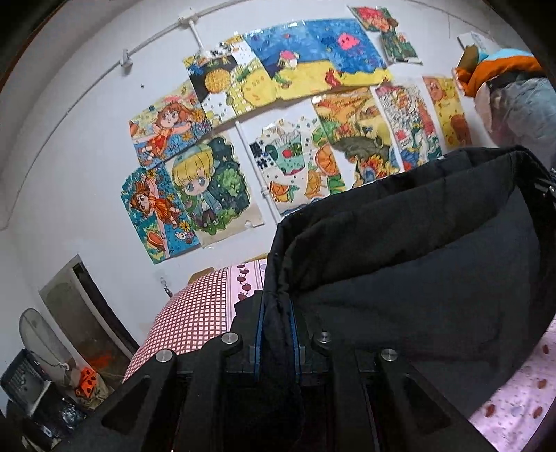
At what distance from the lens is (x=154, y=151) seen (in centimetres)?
65.8

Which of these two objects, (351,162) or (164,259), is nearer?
(351,162)

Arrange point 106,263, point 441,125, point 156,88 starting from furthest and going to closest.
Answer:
point 106,263, point 441,125, point 156,88

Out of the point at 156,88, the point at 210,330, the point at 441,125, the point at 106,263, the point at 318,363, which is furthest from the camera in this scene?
the point at 106,263

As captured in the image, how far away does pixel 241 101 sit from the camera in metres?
0.61

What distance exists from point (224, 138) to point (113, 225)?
1.992 feet

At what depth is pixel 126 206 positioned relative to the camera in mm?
719

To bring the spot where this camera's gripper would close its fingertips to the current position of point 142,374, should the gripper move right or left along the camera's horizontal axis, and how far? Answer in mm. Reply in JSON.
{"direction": "left", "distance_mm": 45}

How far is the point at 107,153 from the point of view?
2.095 feet

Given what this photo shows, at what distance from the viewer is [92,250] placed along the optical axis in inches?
30.37

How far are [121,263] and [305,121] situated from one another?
3.178 ft

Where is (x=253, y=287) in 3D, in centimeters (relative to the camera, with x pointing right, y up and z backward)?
(-4.2, -9.1, -42.1)

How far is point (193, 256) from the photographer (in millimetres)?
792

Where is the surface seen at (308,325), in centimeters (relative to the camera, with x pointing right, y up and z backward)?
(1.5, -3.6, -8.7)

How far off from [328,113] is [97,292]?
1366mm

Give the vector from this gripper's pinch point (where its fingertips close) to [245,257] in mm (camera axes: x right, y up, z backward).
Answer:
(-111, -26, -673)

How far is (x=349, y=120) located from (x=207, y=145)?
51.1 cm

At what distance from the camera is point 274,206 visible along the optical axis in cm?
74.8

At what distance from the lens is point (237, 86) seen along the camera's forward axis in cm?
59.2

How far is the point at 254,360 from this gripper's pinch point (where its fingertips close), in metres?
0.06

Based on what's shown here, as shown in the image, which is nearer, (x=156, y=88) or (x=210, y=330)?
(x=210, y=330)

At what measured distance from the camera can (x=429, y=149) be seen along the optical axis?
68.6cm

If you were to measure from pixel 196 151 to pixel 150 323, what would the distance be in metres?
0.86

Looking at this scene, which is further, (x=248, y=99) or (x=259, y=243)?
(x=259, y=243)

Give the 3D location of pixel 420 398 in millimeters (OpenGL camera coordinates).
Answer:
(45, -49, -41)

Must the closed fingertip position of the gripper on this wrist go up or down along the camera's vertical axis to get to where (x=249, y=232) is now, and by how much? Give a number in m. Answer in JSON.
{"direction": "up", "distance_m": 0.066}

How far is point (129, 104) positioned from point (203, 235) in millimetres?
647
